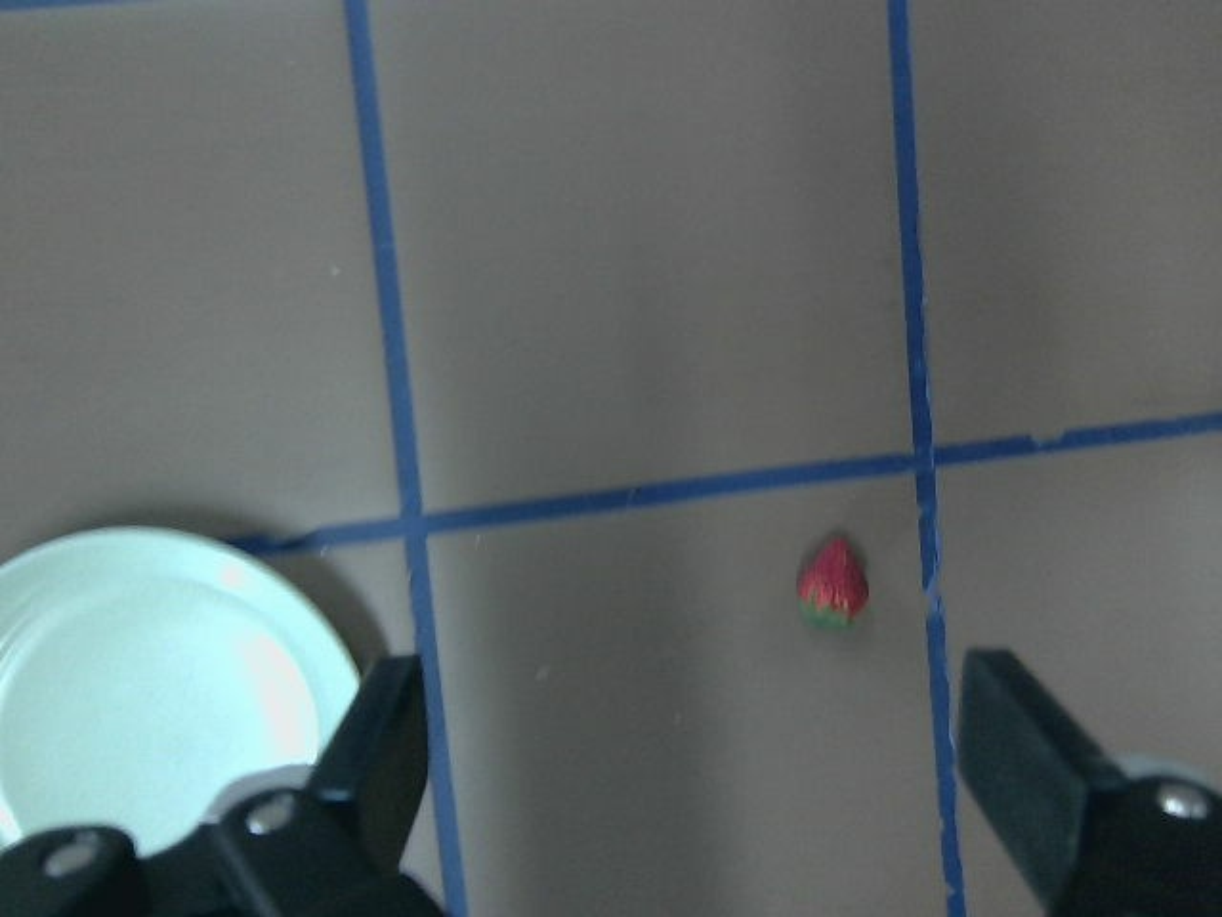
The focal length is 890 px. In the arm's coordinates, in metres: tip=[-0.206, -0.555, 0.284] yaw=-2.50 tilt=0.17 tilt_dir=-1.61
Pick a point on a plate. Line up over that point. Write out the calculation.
Plate: pixel (167, 667)
Spot straight below the gripper: (603, 500)
Error right in the picture ≈ -0.196 m
Error up in the picture ≈ -0.068 m
Picture right, in the arm's axes = (cos(yaw), sin(yaw)) = (cos(-2.50), sin(-2.50)) = (-0.801, -0.598)
Picture up, in the arm's axes = (-sin(yaw), cos(yaw)) = (0.598, -0.801)
Move = error right · picture right + error up · picture up = -0.196 · (-0.801, -0.598) + (-0.068) · (0.598, -0.801) = (0.116, 0.172) m
Target = tip + move = (-0.206, -0.555) + (0.116, 0.172) = (-0.090, -0.383) m
Length of the move = √(0.116² + 0.172²) = 0.207 m
Lined up before the move (within 0.02 m)? 0.207 ≥ 0.02, so no
